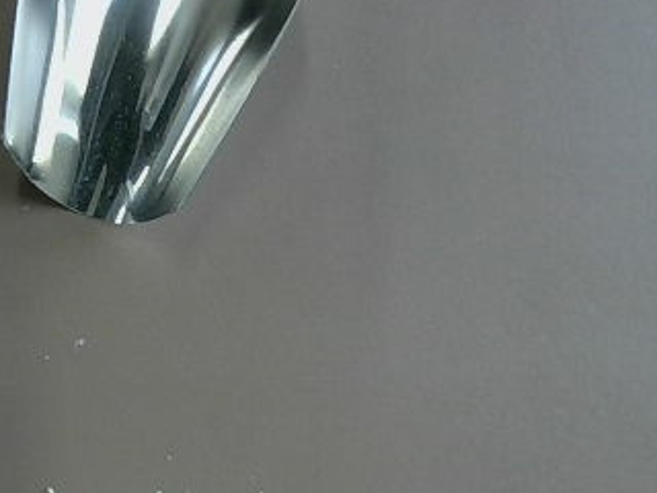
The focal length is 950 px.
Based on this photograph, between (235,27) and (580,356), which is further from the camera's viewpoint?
(580,356)

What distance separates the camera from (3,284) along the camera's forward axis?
1.105ft

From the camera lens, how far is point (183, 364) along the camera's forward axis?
1.132 ft

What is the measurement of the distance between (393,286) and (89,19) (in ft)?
0.48

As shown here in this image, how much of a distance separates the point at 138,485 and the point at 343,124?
0.505 ft

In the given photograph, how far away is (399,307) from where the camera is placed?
0.36 metres

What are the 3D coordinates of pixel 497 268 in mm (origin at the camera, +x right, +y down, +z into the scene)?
(63, 8, 366)

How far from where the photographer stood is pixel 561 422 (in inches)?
14.39

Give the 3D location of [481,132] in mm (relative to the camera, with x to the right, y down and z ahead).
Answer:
(57, -43, 368)

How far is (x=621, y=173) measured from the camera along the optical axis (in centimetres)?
37.6

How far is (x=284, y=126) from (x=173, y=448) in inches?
4.98

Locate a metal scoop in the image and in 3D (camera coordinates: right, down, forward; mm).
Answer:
(150, 1), at (-62, -86, 327)

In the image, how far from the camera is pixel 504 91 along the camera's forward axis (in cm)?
37.1

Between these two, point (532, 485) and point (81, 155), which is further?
point (532, 485)

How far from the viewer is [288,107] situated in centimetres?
35.8

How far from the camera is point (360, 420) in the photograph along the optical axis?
354 millimetres

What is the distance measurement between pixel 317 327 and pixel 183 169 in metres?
0.08
